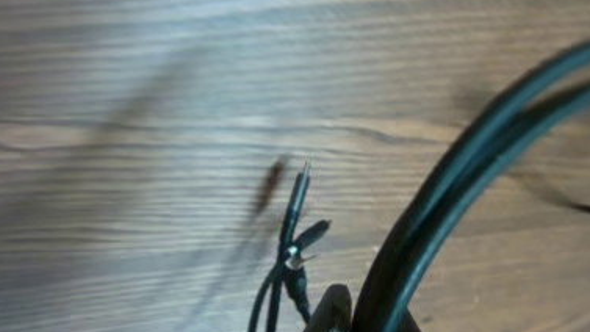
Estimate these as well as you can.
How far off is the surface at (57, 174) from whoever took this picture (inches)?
approx. 10.6 inches
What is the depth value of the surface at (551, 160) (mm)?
approx. 368 millimetres
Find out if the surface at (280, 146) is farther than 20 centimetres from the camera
yes
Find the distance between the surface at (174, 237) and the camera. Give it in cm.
approx. 29.1 centimetres
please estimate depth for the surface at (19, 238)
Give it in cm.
approx. 26.8 centimetres
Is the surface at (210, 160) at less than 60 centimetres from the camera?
yes
